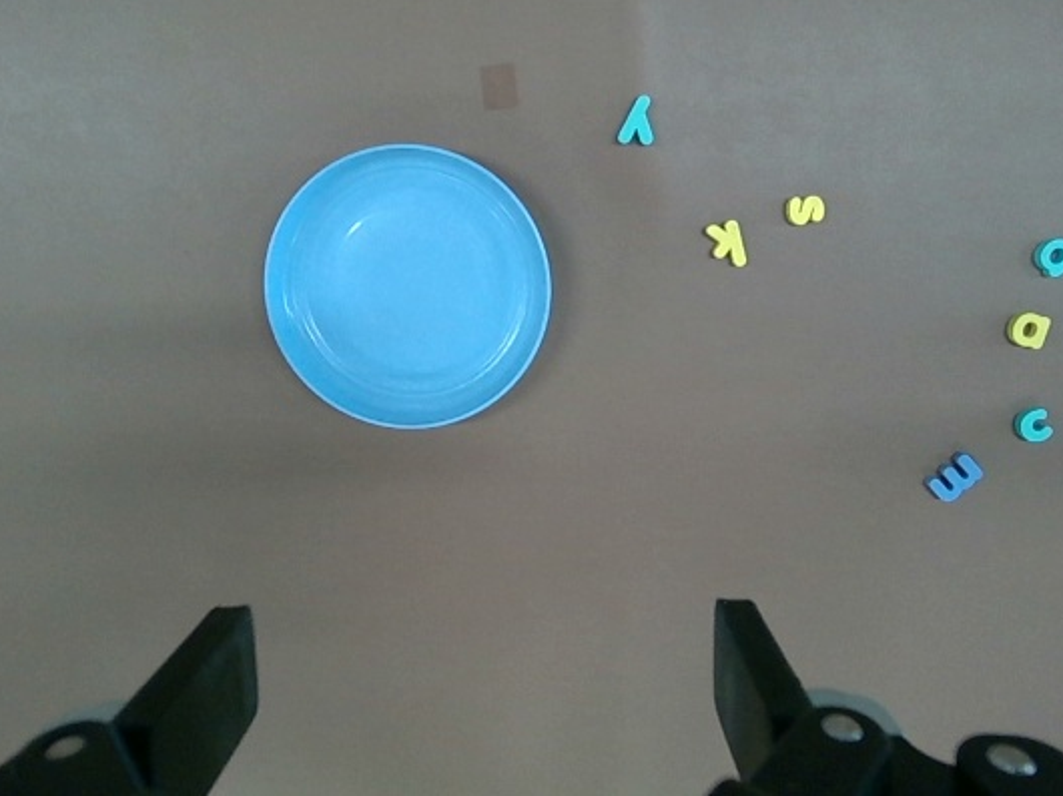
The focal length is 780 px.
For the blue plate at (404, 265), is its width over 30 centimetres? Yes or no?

no

